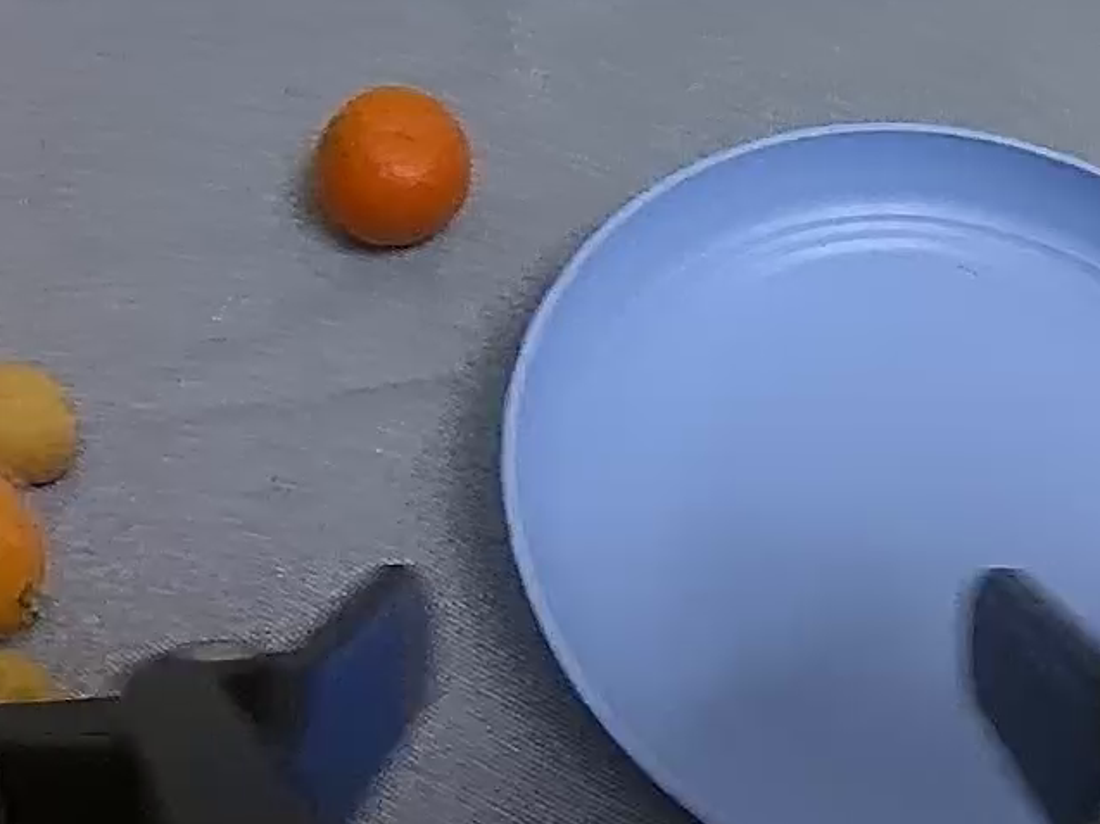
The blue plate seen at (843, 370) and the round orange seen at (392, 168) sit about 12 centimeters from each other.
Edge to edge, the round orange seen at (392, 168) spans 4 centimeters.
